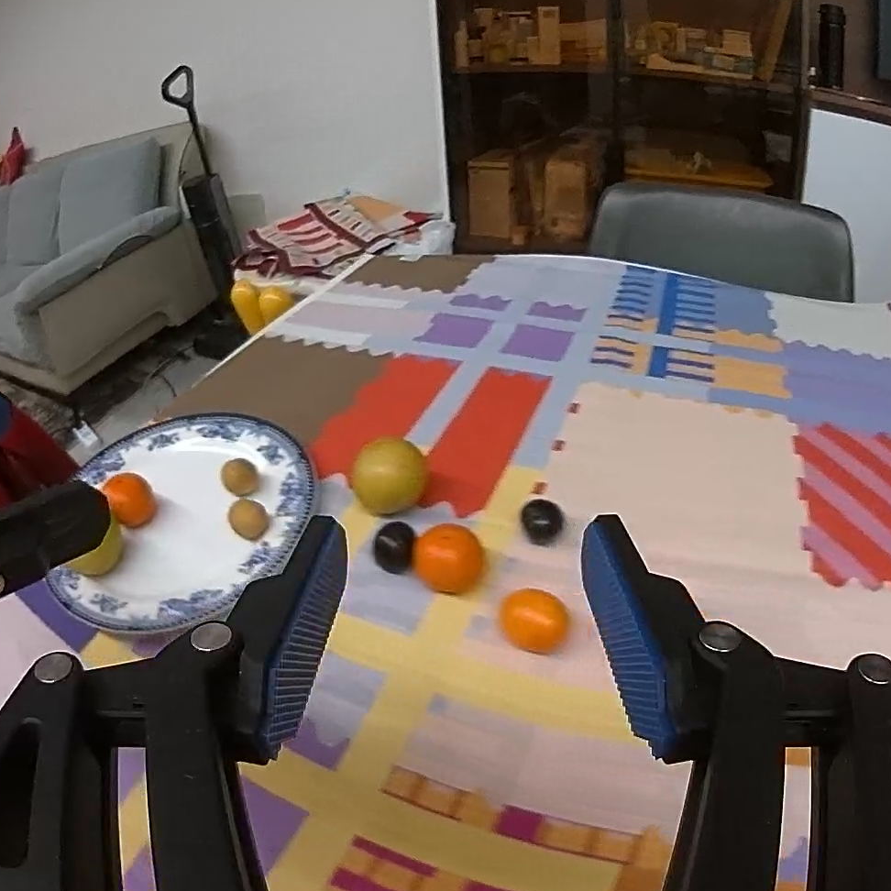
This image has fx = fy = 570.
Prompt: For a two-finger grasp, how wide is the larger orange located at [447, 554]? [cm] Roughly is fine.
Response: 4 centimeters

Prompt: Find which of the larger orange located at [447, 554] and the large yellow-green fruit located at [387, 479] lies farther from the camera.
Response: The large yellow-green fruit

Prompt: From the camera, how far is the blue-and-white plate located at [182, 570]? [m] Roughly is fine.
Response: 0.31 meters

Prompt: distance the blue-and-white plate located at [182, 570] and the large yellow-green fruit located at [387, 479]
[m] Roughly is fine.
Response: 0.15 meters

